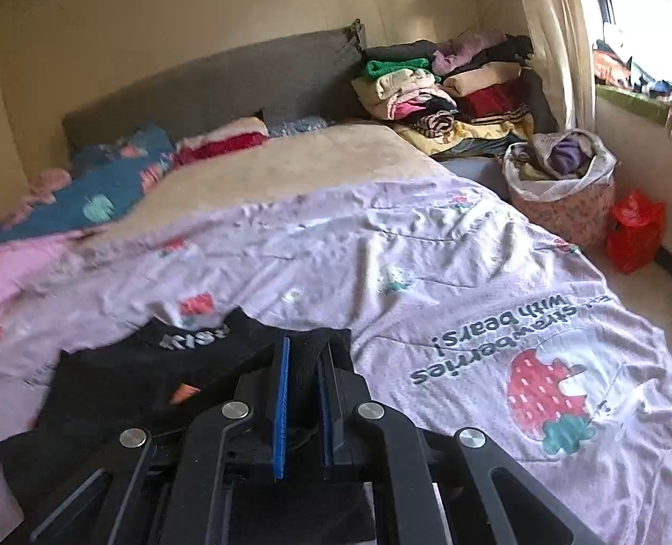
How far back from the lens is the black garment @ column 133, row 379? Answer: 31.1 cm.
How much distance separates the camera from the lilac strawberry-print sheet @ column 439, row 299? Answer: 38.0 cm.
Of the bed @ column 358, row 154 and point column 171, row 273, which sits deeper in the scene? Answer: The bed @ column 358, row 154.
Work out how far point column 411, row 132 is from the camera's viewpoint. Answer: 140.8 cm.
